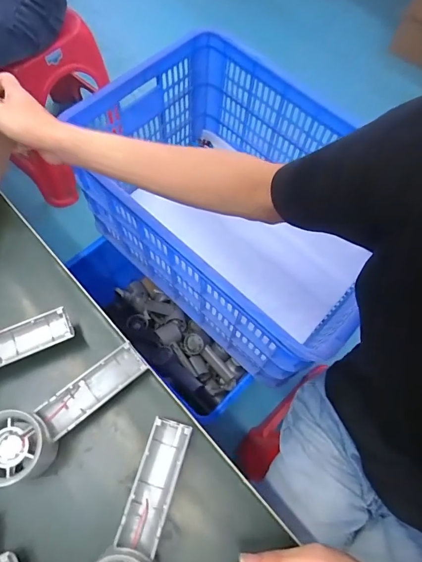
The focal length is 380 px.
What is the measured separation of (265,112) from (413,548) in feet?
2.483

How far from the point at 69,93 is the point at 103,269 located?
826 millimetres

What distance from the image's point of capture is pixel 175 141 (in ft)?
2.971

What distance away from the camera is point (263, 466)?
0.855 meters

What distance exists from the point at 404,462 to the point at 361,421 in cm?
6.6

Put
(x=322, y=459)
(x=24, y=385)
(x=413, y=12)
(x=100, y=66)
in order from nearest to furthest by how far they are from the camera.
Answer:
(x=24, y=385) → (x=322, y=459) → (x=100, y=66) → (x=413, y=12)

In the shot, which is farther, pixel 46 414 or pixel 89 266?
pixel 89 266

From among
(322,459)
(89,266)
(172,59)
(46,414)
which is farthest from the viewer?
(89,266)

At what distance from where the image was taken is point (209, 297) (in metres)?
0.671

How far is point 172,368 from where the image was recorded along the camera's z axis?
0.868m

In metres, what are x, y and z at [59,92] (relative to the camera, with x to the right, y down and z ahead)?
(-0.549, -0.682, 1.386)

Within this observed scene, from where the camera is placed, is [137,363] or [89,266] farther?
[89,266]

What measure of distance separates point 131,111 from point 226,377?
641mm

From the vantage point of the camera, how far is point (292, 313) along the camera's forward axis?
2.826ft

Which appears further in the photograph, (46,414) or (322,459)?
(322,459)

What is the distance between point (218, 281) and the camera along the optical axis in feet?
1.875

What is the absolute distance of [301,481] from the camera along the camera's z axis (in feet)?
1.697

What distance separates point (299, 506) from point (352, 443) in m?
0.108

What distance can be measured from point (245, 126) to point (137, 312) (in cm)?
52.6

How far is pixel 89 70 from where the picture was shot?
1078 millimetres

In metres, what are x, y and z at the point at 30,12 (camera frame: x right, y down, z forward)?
(-0.382, -0.569, 0.812)

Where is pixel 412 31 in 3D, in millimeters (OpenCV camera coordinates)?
(754, -933, 1433)

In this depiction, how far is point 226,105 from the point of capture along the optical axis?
2.815ft
